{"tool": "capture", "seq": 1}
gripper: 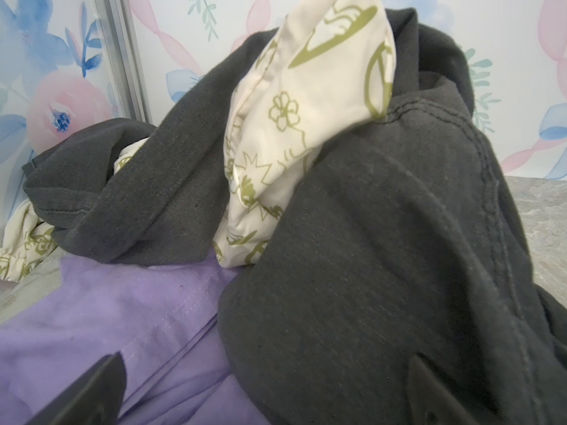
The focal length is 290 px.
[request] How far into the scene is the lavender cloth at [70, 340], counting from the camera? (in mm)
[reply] 167mm or so.
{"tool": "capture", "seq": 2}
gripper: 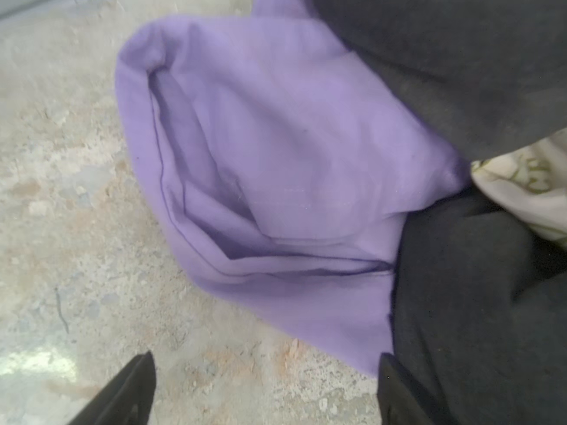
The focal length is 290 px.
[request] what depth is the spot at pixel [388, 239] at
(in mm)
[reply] 171mm, roughly.
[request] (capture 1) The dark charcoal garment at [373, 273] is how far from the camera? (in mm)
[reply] Close to 110mm.
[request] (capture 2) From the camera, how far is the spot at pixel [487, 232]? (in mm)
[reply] 140mm.
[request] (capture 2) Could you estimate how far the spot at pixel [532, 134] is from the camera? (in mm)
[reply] It's 125mm away.
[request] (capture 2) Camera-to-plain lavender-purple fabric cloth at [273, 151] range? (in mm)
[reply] It's 135mm away.
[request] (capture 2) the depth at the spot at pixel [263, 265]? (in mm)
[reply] Close to 137mm.
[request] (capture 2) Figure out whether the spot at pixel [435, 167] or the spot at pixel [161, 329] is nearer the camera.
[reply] The spot at pixel [161, 329] is closer.
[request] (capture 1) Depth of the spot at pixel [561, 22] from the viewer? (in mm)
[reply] The spot at pixel [561, 22] sits about 377mm away.
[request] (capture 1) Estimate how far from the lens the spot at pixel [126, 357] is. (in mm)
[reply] Estimated at 161mm.
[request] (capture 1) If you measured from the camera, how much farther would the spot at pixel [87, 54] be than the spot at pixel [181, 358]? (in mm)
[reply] It's 202mm deeper.
